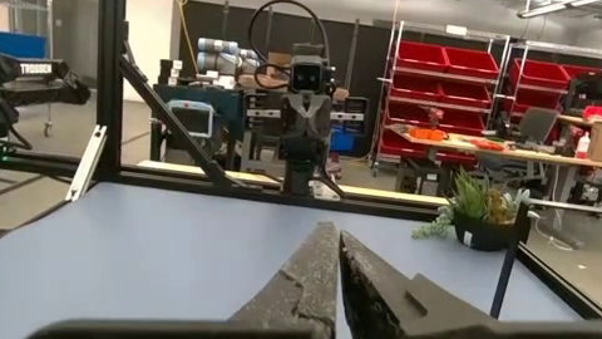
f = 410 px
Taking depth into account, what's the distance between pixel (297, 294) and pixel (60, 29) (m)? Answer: 5.070 m
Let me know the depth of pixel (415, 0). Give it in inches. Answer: 178.6 in
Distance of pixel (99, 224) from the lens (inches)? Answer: 22.8 in
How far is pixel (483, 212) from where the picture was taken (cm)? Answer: 64.5 cm
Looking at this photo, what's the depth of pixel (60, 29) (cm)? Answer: 419.3 cm
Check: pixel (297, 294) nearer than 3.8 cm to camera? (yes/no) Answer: no
